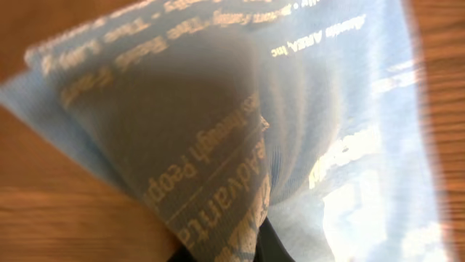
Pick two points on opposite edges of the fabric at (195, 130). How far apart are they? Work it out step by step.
Real size ~ 26.2 cm
Opposite edges: (37, 130), (419, 130)
Apparent size = 419 - 37 = 382 px
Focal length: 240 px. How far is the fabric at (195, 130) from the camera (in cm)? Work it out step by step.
Distance from the camera = focal length * real size / apparent size = 240 * 26.2 / 382 = 16.5 cm
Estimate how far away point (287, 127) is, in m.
0.154
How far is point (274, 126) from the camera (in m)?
0.154
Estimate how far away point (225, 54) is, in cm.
14.9
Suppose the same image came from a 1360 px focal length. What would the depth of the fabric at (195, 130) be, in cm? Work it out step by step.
Distance from the camera = focal length * real size / apparent size = 1360 * 26.2 / 382 = 93.3 cm
